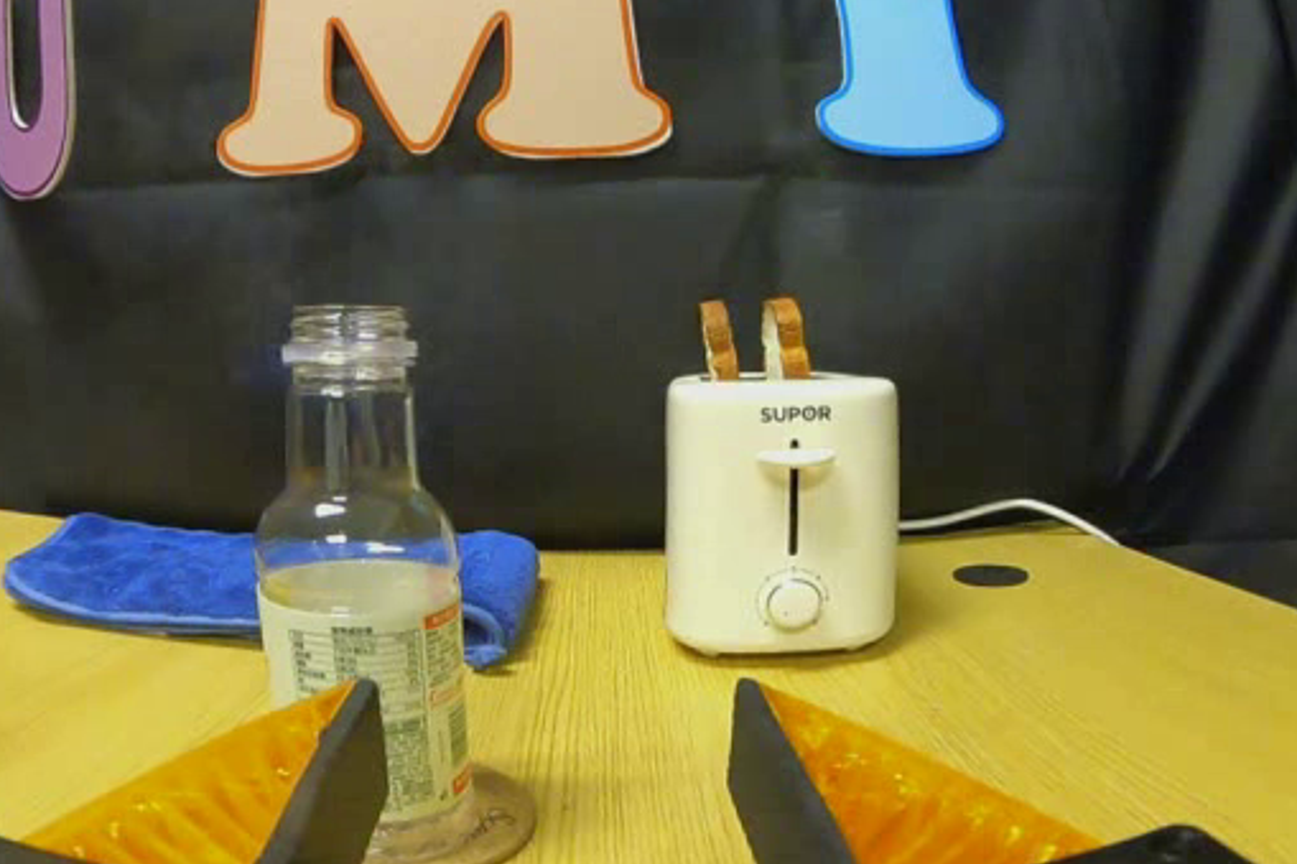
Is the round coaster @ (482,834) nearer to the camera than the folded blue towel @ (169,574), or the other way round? The round coaster, by the look of it.
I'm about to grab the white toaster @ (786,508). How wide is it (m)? About 0.123 m across.
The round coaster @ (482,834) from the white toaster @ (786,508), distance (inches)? It comes to 9.5 in.
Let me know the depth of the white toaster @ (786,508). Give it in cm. Its depth is about 40.6 cm.
